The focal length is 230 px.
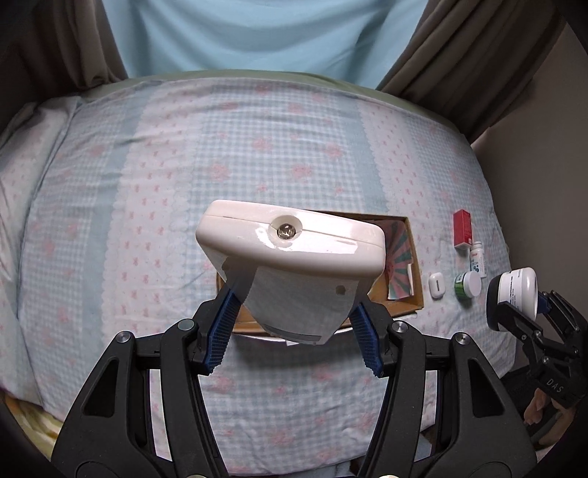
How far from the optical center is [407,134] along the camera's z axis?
637 mm

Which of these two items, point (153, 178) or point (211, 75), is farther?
point (211, 75)

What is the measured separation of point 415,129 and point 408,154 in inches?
6.08

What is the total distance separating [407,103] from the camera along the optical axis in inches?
27.60

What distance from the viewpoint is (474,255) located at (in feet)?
1.64

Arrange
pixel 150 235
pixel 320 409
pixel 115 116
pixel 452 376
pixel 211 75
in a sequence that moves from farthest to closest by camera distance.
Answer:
pixel 211 75
pixel 115 116
pixel 150 235
pixel 320 409
pixel 452 376

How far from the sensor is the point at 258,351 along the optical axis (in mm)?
353

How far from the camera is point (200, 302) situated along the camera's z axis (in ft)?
1.19

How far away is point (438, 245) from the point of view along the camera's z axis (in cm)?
50.8

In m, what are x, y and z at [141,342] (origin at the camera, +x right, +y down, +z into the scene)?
(-0.060, 0.045, 0.067)

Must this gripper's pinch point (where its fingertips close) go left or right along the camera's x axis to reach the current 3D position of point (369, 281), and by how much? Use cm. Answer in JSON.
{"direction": "right", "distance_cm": 2.4}

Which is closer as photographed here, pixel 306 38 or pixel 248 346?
pixel 248 346

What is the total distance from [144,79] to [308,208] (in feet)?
2.39

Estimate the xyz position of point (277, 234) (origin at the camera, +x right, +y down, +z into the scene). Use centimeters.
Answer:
(-0.4, 0.1, 6.9)

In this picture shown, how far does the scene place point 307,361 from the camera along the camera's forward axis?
357 mm

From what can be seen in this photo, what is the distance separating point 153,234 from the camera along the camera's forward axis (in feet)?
1.27

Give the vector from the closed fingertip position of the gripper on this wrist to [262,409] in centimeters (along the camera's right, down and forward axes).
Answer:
(-5.1, 28.6, 17.8)

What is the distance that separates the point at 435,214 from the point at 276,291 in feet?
2.05

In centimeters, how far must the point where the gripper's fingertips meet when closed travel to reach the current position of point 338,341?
31.6

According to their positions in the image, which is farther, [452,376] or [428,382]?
[428,382]

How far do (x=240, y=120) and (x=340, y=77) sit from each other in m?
0.56

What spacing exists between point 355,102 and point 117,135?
0.73 meters

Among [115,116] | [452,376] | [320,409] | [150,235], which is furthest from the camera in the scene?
[115,116]

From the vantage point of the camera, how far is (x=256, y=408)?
1.011ft

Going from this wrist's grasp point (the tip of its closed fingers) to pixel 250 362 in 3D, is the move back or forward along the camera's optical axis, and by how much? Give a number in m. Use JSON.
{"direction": "forward", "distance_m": 0.211}

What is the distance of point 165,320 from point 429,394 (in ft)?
1.95

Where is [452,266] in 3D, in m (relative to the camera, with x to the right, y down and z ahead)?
(0.437, 0.099, 0.493)
